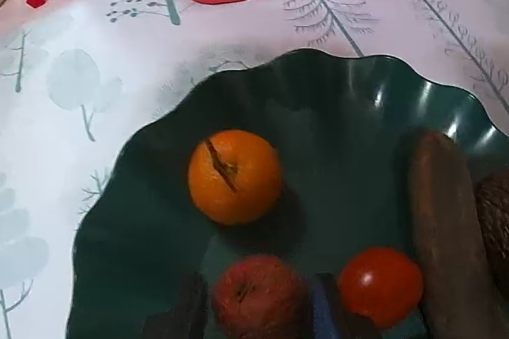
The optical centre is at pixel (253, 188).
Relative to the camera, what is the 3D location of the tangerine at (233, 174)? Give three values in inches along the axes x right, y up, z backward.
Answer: (-0.3, 0.3, -5.5)
